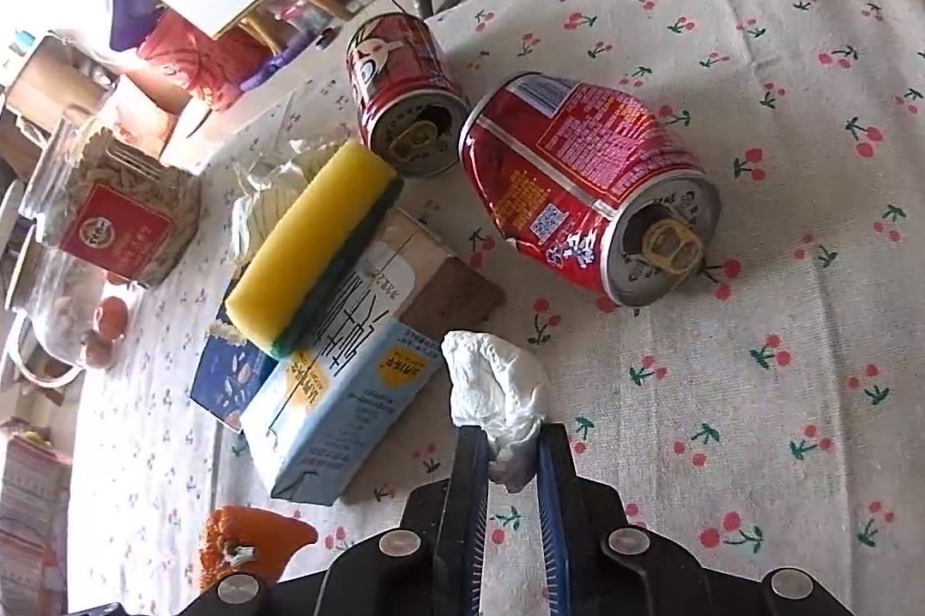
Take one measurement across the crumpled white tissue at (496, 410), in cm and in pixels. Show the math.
True size: about 2.3 cm
Endpoints: (451, 417), (546, 403)
Size in pixels = sqrt((546 - 451)^2 + (417 - 403)^2) = 96 px
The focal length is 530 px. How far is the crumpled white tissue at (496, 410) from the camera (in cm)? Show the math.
Depth = focal length * true size / size in pixels = 530 * 2.3 / 96 = 12.7 cm
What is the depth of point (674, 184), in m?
0.14
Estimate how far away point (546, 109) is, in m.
0.17
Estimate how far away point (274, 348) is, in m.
0.17
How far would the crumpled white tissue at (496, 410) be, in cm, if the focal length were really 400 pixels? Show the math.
Depth = focal length * true size / size in pixels = 400 * 2.3 / 96 = 9.6 cm
